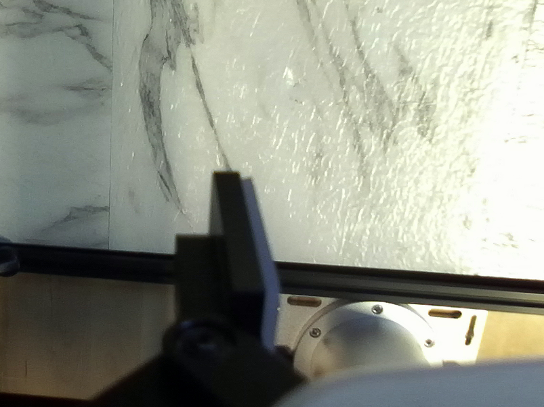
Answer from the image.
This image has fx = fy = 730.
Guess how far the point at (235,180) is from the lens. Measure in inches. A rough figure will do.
Roughly 5 inches.
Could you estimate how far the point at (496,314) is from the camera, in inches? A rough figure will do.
Roughly 26 inches.
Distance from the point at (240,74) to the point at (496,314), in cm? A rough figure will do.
Roughly 30 centimetres.
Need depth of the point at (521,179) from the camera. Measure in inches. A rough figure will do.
Roughly 24 inches.
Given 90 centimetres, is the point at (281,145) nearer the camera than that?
Yes.
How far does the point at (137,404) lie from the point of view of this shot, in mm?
Roughly 97 millimetres.
